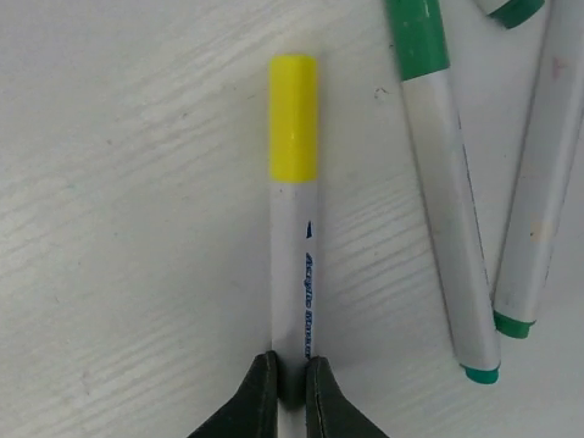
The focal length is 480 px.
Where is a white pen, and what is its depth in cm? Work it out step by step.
Pixel: (572, 42)
Edge pixels: (522, 154), (571, 165)
Apparent size = √((571 - 522)² + (165 - 154)²) = 50 px
Actual size ≈ 1.4 cm
Distance from the camera = focal length × actual size / apparent size = 480 × 1.4 / 50 = 13.4 cm
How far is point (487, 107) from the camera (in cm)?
12.9
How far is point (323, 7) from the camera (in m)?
0.121
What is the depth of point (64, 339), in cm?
14.7
